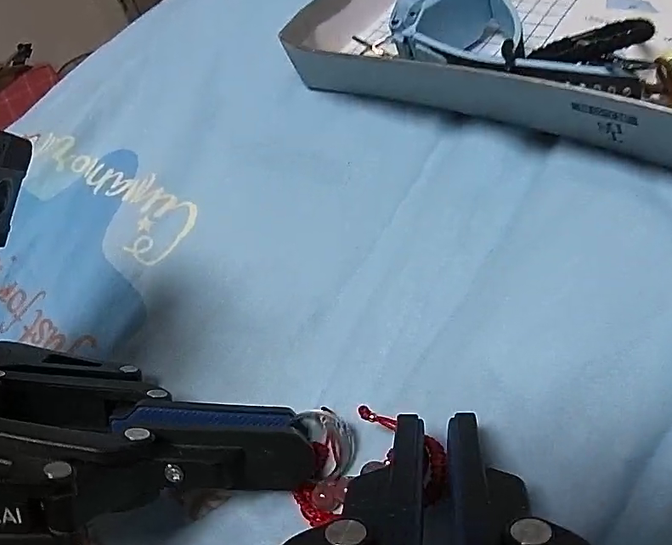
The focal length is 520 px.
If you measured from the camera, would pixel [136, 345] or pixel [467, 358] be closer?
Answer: Pixel [467, 358], I think.
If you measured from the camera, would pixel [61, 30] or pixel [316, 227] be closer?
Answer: Pixel [316, 227], I think.
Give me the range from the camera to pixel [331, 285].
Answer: I'd say 7.2 inches.
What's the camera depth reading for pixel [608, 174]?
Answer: Around 6.2 inches.
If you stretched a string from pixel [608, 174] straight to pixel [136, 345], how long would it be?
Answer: About 7.7 inches.
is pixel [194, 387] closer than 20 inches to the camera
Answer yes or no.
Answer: Yes.
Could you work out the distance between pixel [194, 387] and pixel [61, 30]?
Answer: I get 95.9 inches.
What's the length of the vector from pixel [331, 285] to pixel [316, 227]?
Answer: Looks like 1.3 inches.
